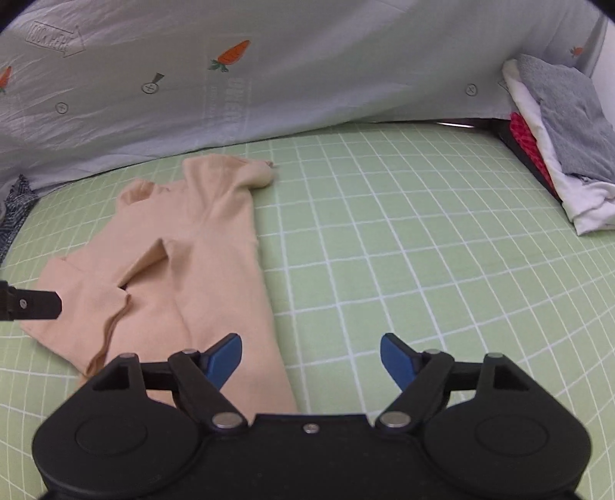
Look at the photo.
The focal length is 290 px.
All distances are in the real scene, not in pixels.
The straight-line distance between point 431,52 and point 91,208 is 60cm.
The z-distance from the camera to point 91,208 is 35cm.
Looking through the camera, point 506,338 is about 21cm away.
